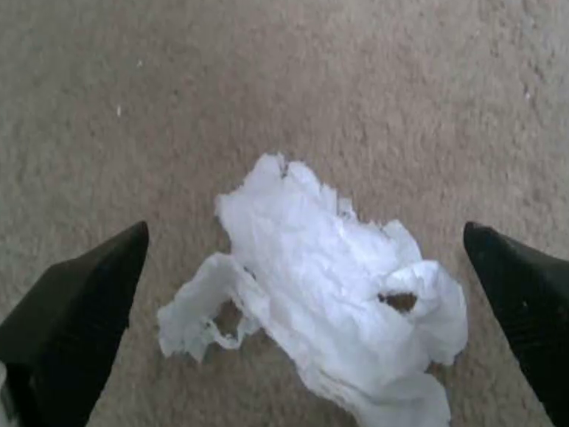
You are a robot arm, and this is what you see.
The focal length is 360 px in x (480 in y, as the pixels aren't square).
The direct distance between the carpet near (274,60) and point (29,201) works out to 4.4 inches.
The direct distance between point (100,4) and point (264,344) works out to 5.6 inches.
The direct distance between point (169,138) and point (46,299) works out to 3.2 inches.
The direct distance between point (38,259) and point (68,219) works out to 0.6 inches.
